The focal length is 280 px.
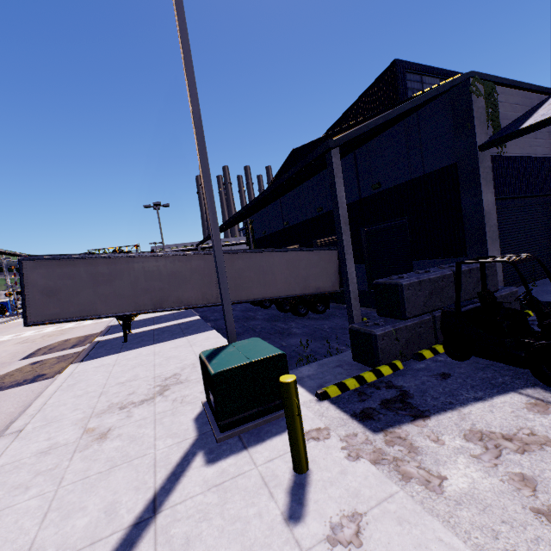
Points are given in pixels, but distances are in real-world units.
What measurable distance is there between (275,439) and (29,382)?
33.3 ft

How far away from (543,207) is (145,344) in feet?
57.9

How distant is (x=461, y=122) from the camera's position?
9.50m

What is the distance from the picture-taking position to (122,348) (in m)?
11.4

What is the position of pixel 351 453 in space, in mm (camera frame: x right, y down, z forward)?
(1013, 2363, 3662)

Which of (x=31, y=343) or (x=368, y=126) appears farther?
(x=31, y=343)

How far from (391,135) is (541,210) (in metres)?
6.95

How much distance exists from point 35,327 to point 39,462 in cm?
2834

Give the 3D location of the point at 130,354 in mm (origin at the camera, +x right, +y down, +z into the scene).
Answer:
(-5426, 2946, 10305)

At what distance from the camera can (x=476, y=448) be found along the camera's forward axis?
361 cm

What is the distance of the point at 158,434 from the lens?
4.77m

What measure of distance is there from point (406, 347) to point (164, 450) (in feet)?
18.3

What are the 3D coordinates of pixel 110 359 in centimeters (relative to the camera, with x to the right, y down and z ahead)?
(-598, 305, 1000)

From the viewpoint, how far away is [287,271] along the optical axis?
1564 centimetres

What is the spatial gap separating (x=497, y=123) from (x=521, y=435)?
35.5 ft

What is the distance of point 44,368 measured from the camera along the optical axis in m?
11.2

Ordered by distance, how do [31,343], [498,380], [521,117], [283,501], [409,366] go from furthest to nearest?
1. [31,343]
2. [521,117]
3. [409,366]
4. [498,380]
5. [283,501]

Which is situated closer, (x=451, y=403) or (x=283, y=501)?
(x=283, y=501)

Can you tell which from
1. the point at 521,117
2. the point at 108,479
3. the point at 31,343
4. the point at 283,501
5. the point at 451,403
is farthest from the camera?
the point at 31,343

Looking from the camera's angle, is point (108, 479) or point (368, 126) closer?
point (108, 479)

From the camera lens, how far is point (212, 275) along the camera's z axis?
13.9 meters

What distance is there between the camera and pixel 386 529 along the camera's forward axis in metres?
2.62

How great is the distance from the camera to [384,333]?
642 cm
